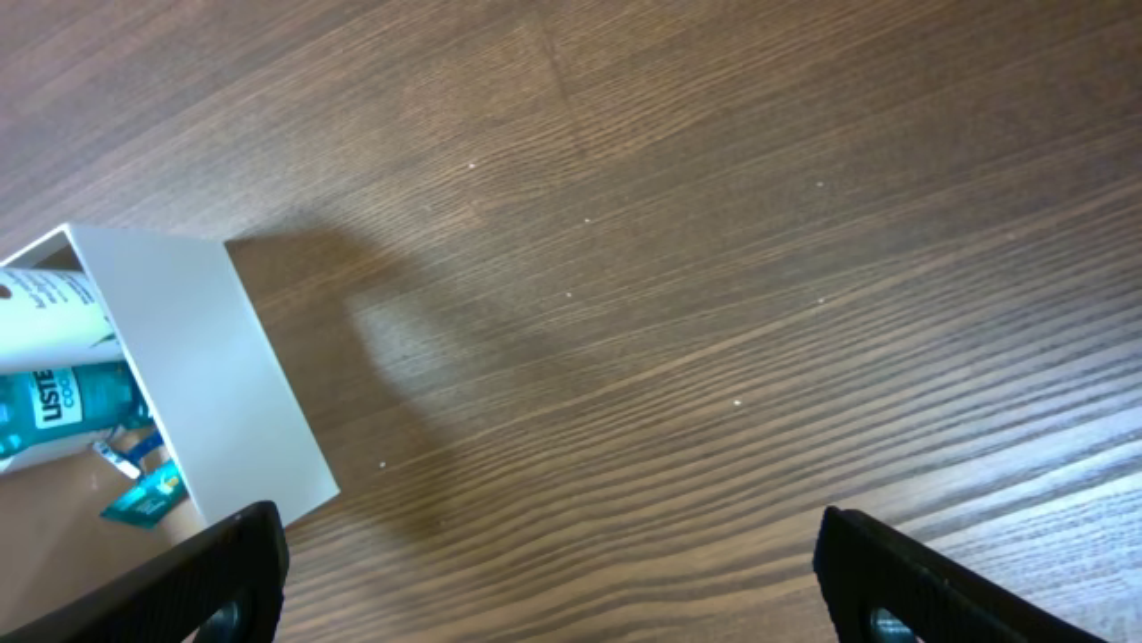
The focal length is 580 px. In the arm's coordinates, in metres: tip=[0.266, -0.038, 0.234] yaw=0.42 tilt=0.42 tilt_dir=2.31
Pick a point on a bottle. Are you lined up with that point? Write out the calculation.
Bottle: at (57, 331)
Going straight down, the gripper lands at: (627, 368)
Gap right in the image ≈ -0.266 m
Gap up in the image ≈ 0.023 m
Image right, in the arm's axes = (cos(yaw), sin(yaw)) = (cos(0.42), sin(0.42)) = (0.913, 0.408)
Image up, in the arm's axes = (-sin(yaw), cos(yaw)) = (-0.408, 0.913)
Move = gap right * image right + gap up * image up = -0.266 * (0.913, 0.408) + 0.023 * (-0.408, 0.913) = (-0.252, -0.088) m
New position = tip + move = (0.266, -0.038) + (-0.252, -0.088) = (0.014, -0.126) m
Distance to move = sqrt((-0.252)^2 + (-0.088)^2) = 0.267 m
Lined up (within 0.02 m)? 0.267 >= 0.02, so no
